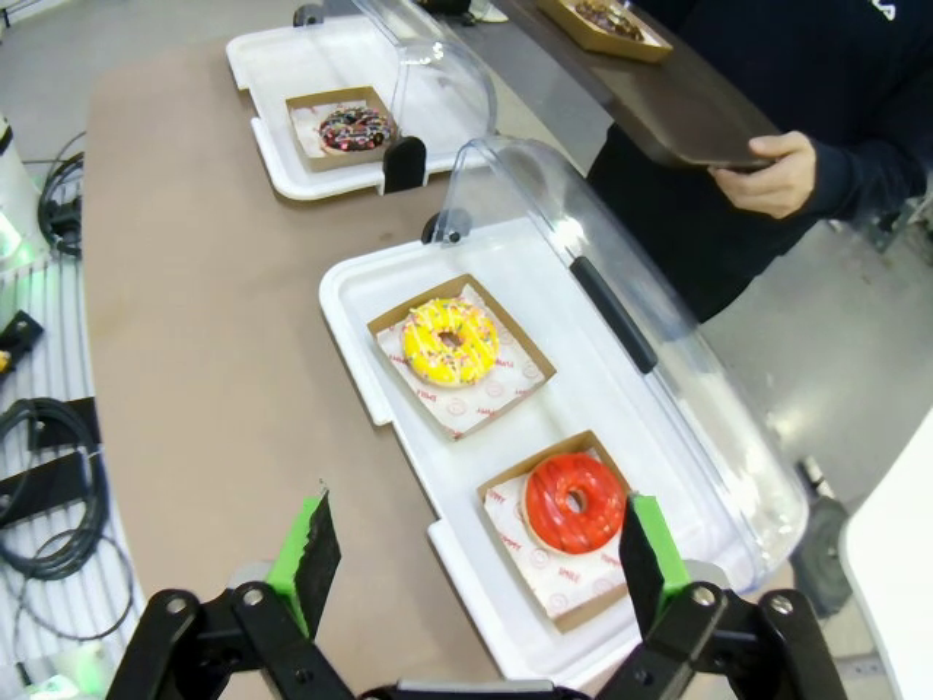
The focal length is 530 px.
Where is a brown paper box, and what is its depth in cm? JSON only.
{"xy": [328, 161], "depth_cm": 59.8}
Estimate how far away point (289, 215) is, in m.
0.582
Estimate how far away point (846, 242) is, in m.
2.460
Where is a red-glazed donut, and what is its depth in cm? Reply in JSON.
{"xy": [564, 481], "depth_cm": 45.1}
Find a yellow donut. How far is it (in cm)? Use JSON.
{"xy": [448, 336], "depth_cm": 50.9}
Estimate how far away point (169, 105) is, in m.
0.647
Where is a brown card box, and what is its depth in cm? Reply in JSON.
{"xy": [585, 441], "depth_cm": 48.1}
